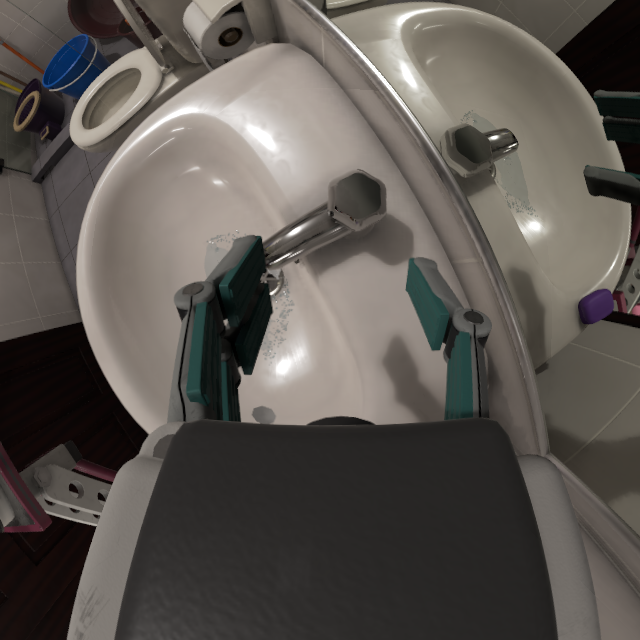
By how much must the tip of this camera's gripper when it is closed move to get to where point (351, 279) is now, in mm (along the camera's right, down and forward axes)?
(26, -30, 184)

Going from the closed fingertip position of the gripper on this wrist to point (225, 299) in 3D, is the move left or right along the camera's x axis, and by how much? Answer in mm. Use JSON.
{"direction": "left", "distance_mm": 41}

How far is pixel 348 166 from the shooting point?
297 mm

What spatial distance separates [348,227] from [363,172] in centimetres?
5.0

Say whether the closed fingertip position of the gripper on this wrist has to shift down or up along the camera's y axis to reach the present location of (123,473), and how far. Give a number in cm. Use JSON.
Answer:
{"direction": "down", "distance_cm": 4.0}

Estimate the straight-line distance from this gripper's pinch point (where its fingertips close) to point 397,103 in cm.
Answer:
16.8

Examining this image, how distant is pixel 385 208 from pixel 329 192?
0.049m

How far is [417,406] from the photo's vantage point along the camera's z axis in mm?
335

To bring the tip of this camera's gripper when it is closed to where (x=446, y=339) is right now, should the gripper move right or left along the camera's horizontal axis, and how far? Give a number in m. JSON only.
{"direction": "right", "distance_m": 0.042}

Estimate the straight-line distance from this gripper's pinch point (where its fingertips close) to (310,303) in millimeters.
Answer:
309

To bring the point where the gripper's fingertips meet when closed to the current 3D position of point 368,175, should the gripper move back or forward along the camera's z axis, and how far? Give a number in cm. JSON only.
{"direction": "forward", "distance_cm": 9.5}

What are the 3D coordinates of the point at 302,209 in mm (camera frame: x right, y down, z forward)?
(-19, -121, 307)

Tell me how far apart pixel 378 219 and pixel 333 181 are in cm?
5.0

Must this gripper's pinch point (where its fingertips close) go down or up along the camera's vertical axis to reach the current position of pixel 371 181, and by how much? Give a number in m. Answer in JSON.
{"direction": "up", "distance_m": 0.101}

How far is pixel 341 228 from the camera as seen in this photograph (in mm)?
268

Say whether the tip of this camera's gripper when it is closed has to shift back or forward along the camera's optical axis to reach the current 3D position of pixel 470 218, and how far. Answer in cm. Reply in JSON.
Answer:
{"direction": "forward", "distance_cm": 5.8}

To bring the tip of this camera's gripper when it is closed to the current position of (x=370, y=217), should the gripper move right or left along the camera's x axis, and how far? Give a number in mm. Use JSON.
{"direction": "right", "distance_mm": 34}

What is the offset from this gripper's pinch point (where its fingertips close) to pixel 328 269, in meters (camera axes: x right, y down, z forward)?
(0.001, -0.041, 0.184)

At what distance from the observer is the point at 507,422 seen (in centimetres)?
34.8

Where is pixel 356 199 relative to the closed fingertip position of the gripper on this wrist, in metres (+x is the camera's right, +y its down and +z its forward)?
(0.022, -0.084, 0.093)
